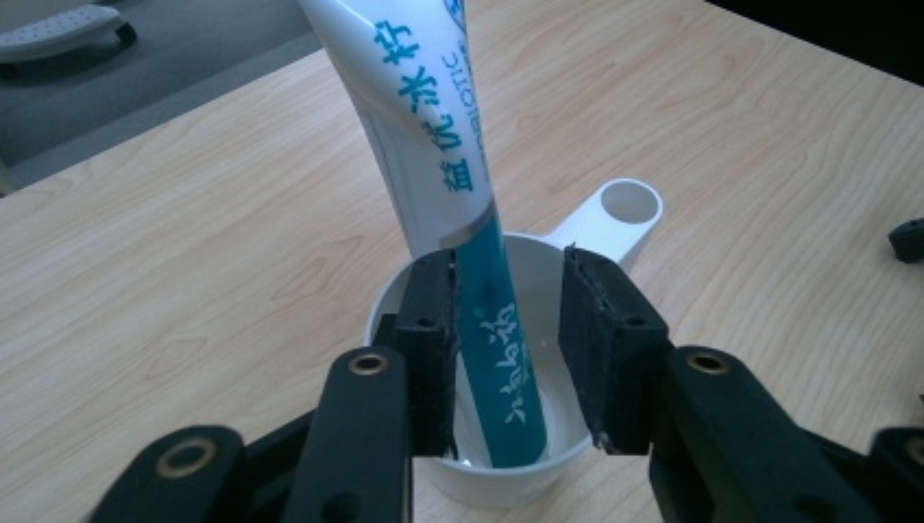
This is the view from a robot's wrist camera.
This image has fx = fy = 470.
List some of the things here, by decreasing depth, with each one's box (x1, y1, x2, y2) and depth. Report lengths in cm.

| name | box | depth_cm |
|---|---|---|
| black plastic part | [115, 22, 137, 46] | 149.3 |
| white plastic cup | [364, 179, 662, 508] | 16.8 |

